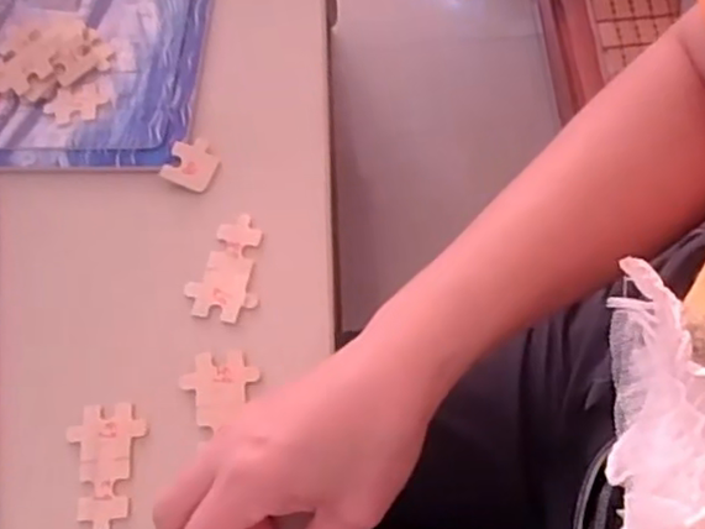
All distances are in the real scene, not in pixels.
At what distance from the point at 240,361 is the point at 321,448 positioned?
0.327 ft

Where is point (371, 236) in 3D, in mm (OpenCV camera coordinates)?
(29, -44, 1209)

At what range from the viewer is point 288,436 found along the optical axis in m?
0.295

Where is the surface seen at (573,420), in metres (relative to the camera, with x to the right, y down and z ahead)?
(0.122, 0.086, 0.425)

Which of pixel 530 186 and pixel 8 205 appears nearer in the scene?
pixel 530 186

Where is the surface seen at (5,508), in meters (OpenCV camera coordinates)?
(-0.163, 0.115, 0.354)

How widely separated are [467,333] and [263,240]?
5.54 inches

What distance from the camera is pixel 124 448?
1.203 feet

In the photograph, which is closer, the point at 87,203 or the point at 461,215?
the point at 87,203

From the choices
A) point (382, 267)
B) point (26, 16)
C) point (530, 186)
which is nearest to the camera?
point (530, 186)

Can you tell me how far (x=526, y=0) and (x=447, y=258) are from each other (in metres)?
0.924

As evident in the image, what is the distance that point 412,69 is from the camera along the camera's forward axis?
1.135 meters

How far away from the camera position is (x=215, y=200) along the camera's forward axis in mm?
420

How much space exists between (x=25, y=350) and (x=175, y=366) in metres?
0.081

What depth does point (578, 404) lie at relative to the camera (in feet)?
1.378

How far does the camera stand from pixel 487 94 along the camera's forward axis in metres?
1.171

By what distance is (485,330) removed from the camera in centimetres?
31.3

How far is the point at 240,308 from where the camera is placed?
1.288 ft

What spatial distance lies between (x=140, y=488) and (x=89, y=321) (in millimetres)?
92

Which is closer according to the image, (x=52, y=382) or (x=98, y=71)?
(x=52, y=382)

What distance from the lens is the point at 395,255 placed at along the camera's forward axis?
1.222 meters

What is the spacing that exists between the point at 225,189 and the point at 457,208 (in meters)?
0.841

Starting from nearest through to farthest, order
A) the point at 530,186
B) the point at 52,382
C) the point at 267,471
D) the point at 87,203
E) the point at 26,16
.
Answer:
the point at 267,471
the point at 530,186
the point at 52,382
the point at 87,203
the point at 26,16
